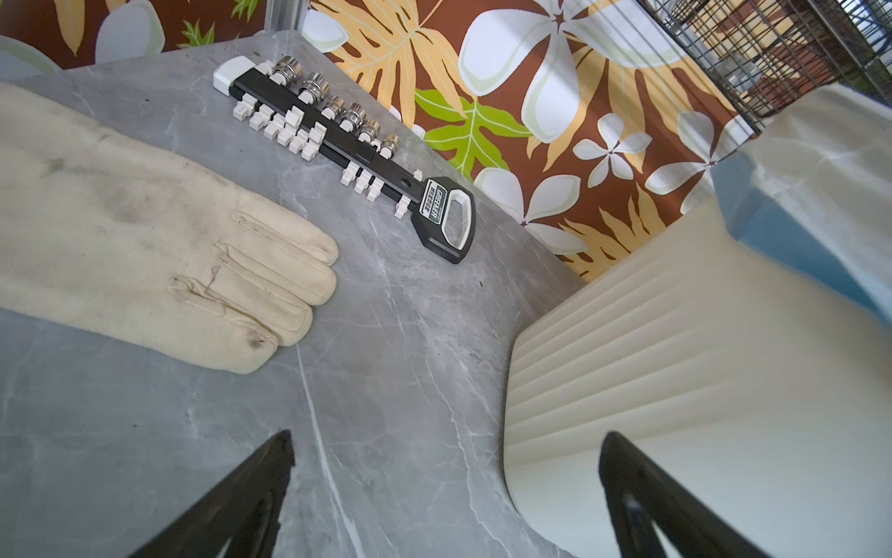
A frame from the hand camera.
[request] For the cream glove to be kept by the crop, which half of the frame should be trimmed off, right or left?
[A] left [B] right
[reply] B
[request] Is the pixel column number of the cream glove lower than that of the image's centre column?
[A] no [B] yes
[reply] B
